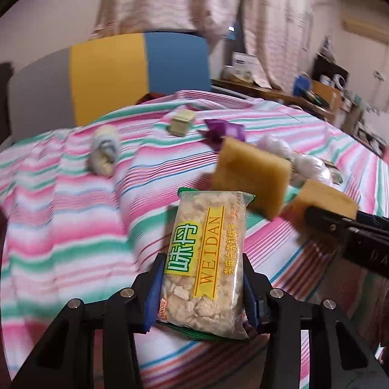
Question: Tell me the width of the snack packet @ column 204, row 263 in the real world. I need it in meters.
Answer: 0.044 m.

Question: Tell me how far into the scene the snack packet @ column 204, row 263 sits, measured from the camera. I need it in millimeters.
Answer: 97 mm.

